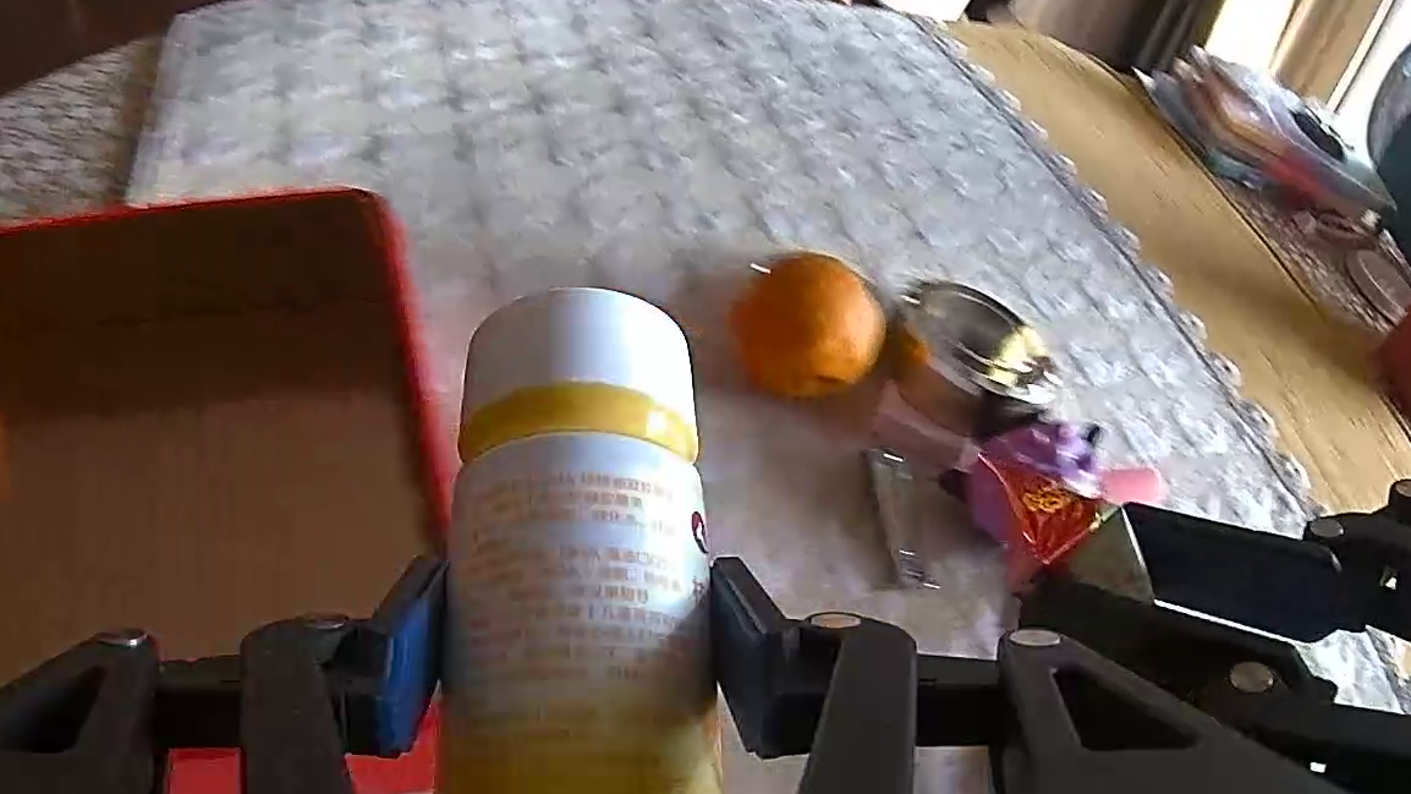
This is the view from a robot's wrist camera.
Going sideways from the right border of the picture to the purple toy, would the path cross the orange located at (808, 327)'s horizontal position?
No.

Which way in the image would the orange located at (808, 327) need to slide to cover the purple toy, right or left?
Right.

If you convert top-origin pixel y to y-up coordinates using y' = height - y, which has the smaller y', the purple toy or the orange located at (808, 327)?
The purple toy.

If a waterline drawn on the image rose steadily from its bottom edge, which of the orange located at (808, 327) or the flat metal strip would it reach last?
The orange.

